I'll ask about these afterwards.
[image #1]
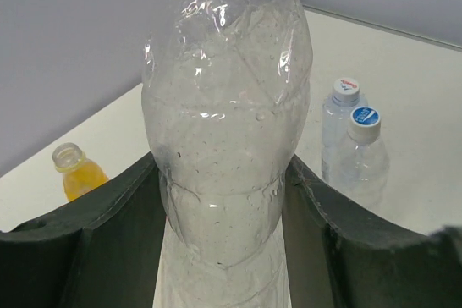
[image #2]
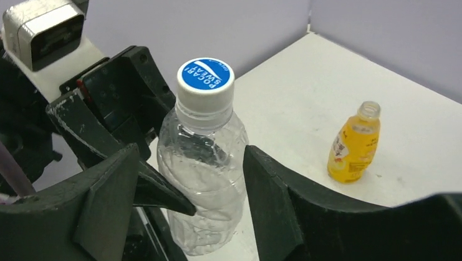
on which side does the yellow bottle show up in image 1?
left

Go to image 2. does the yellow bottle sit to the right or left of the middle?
right

